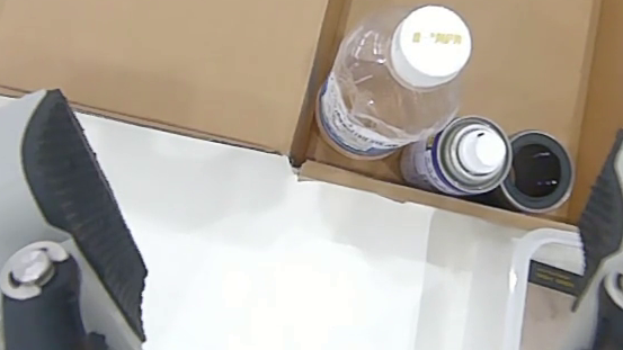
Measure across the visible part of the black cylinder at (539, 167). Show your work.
Physical size: about 5.2 cm
Edge pixels: (521, 213), (552, 137)
Apparent size = sqrt((552 - 521)^2 + (213 - 137)^2) = 82 px
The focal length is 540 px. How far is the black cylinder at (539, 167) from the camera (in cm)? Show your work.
Distance from the camera = focal length * physical size / apparent size = 540 * 5.2 / 82 = 34.2 cm
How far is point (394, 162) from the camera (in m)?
0.389
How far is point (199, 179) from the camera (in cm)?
37.1
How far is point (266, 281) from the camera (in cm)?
36.8
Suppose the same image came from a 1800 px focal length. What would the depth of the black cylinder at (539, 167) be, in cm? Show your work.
Distance from the camera = focal length * physical size / apparent size = 1800 * 5.2 / 82 = 114.1 cm
